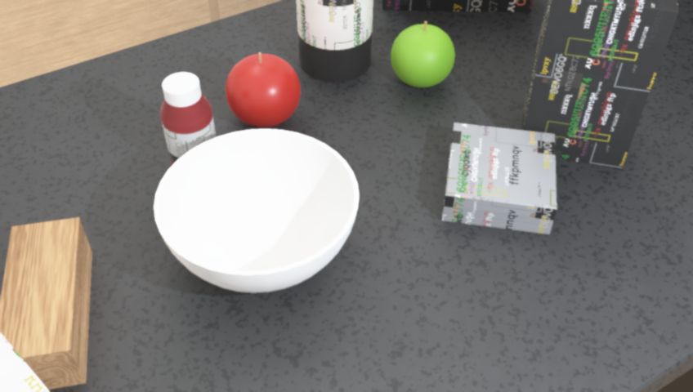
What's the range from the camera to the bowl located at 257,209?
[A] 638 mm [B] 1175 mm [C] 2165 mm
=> A
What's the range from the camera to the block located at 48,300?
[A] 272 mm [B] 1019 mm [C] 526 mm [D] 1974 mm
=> C
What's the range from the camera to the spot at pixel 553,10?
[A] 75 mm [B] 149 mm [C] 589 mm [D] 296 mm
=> C
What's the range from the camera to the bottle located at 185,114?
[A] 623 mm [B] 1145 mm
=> A
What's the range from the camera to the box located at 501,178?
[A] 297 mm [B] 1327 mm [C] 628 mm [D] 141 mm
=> C
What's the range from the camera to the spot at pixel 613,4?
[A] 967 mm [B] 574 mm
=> B
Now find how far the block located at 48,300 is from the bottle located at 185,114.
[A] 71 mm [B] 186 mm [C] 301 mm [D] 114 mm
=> B
